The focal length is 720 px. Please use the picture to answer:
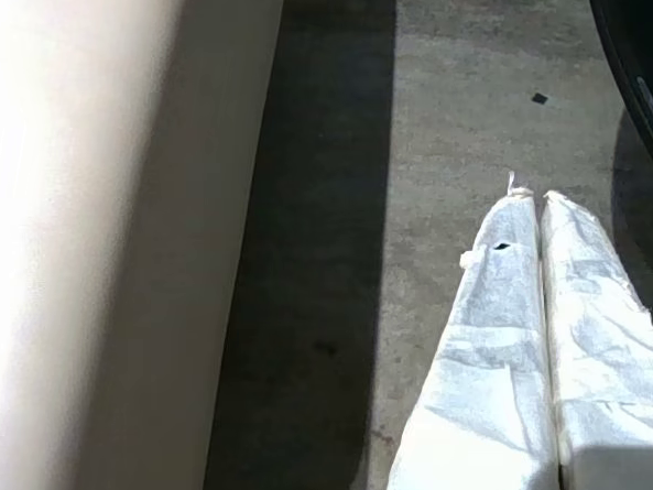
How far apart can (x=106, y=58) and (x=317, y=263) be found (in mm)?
454

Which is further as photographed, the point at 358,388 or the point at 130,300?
the point at 358,388

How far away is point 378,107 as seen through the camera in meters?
0.908

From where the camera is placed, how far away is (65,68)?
369 millimetres

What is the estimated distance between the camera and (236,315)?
0.778m

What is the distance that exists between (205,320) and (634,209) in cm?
56.3

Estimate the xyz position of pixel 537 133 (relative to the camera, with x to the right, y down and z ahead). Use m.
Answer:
(0.269, -0.142, 0.881)

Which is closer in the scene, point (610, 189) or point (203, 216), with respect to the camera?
point (203, 216)

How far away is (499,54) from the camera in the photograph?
3.112 ft

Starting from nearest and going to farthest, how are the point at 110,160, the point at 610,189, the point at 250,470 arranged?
1. the point at 110,160
2. the point at 250,470
3. the point at 610,189

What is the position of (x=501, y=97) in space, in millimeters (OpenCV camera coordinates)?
(229, -193, 911)

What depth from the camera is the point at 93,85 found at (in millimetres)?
367

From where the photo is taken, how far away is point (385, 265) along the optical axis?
2.617 ft

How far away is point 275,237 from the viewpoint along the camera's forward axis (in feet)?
2.699

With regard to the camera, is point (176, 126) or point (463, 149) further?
point (463, 149)

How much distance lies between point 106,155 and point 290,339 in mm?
436

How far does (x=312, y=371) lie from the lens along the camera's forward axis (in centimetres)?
74.4

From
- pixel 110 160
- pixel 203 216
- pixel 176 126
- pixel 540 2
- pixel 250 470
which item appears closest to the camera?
pixel 110 160

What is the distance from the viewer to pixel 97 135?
357mm

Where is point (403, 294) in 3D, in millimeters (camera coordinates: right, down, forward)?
(86, 54, 778)

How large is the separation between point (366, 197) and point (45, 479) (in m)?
0.586

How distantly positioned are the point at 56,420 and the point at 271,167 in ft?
1.926

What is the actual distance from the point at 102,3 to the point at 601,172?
648 millimetres
